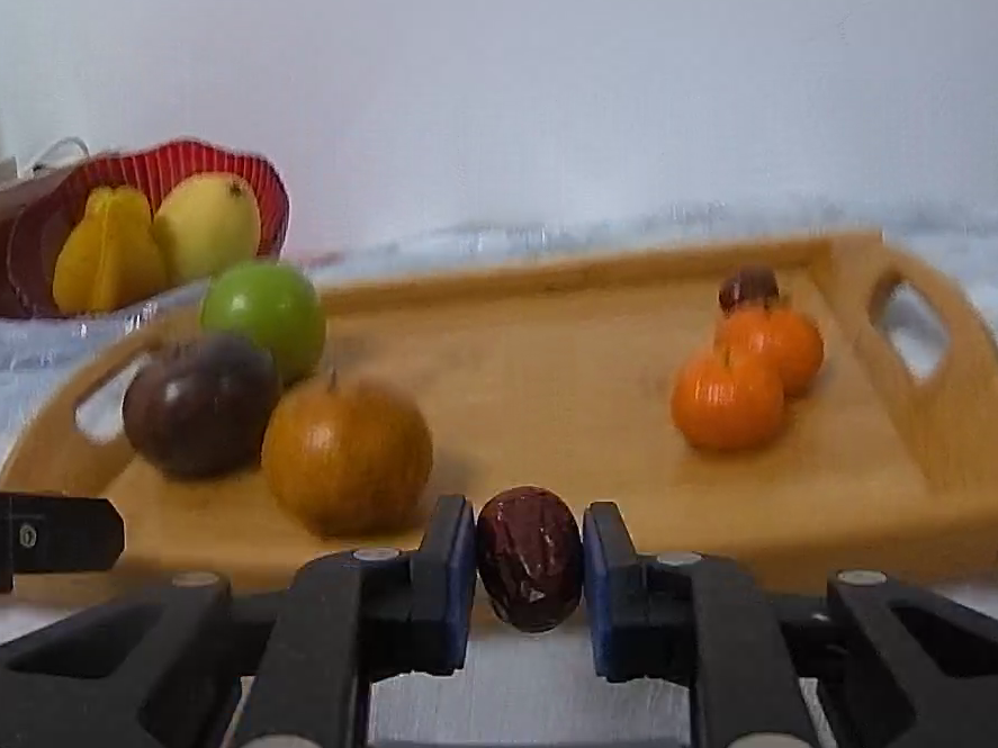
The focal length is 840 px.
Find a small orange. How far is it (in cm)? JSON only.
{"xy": [773, 331], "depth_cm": 29.2}
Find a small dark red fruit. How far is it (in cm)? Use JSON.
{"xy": [529, 543], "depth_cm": 13.5}
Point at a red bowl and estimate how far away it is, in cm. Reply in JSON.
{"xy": [42, 228], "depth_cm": 56.2}
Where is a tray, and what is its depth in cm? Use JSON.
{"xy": [541, 371], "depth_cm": 35.5}
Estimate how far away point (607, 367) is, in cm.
34.9
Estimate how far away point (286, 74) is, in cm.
73.5
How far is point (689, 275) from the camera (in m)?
0.43
